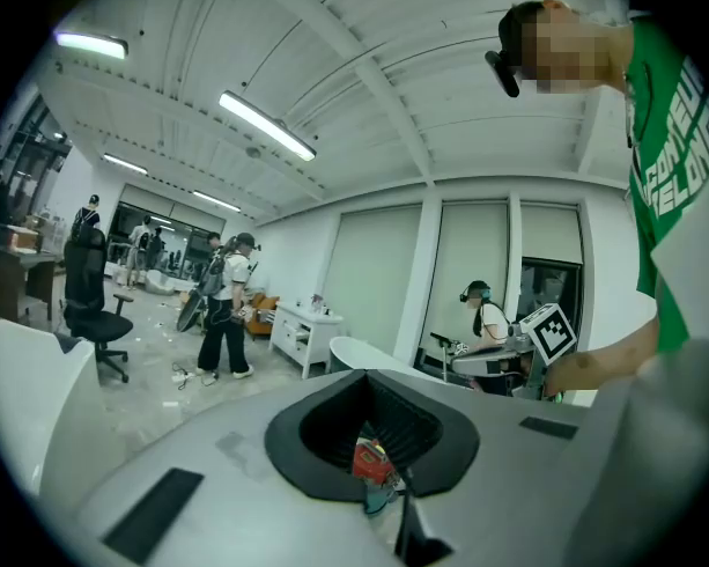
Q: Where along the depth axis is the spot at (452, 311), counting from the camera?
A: Approximately 1.707 metres
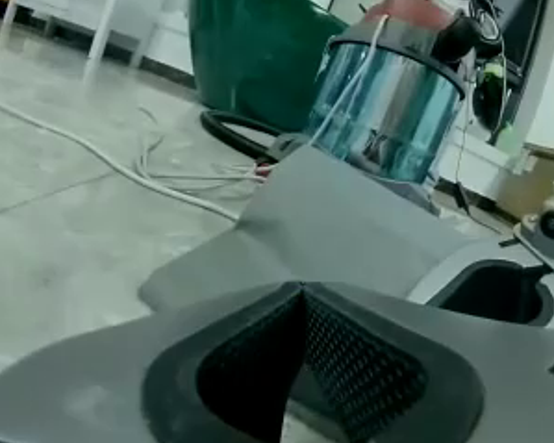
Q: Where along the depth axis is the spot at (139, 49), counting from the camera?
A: Approximately 1.535 metres
